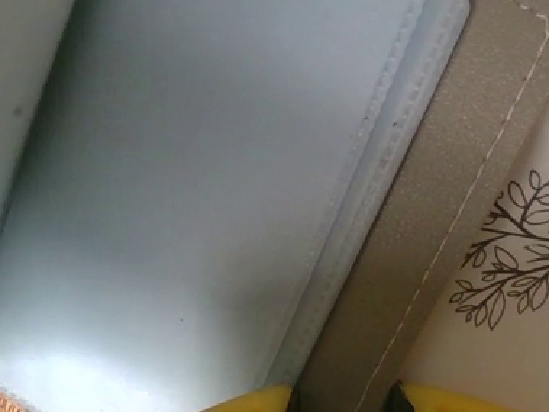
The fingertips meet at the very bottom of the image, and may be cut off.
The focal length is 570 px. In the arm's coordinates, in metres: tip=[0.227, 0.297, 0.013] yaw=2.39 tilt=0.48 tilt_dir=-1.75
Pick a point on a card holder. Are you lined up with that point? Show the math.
Card holder: at (436, 225)
Where the gripper would land: (347, 409)
Offset right in the picture ≈ 0.016 m
Offset up in the picture ≈ 0.031 m
Picture right, in the arm's axes = (cos(yaw), sin(yaw)) = (cos(2.39), sin(2.39)) = (-0.731, 0.683)
Picture up, in the arm's axes = (-sin(yaw), cos(yaw)) = (-0.683, -0.731)
Move = offset right * picture right + offset up * picture up = 0.016 * (-0.731, 0.683) + 0.031 * (-0.683, -0.731) = (-0.033, -0.012) m
Target = tip + move = (0.227, 0.297) + (-0.033, -0.012) = (0.194, 0.285) m
Length of the move = sqrt((-0.033)^2 + (-0.012)^2) = 0.035 m
Lined up (within 0.02 m)? 0.035 >= 0.02, so no
